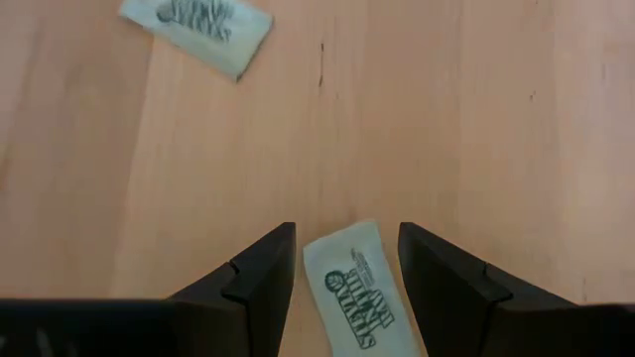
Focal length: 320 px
From where the picture was taken, pixel (412, 44) is about 158 mm away.
Between pixel (254, 309) and pixel (577, 71), the object deeper in the scene is pixel (577, 71).
In camera coordinates, pixel (332, 330) has a depth of 134 mm.
The depth of pixel (569, 95) is 159 mm.
Along the camera's viewing axis, pixel (576, 219) is 149 mm out.
As the crow flies, pixel (332, 330) to pixel (412, 44) is 139 mm.
The camera sees pixel (255, 272) at a depth of 69 mm.
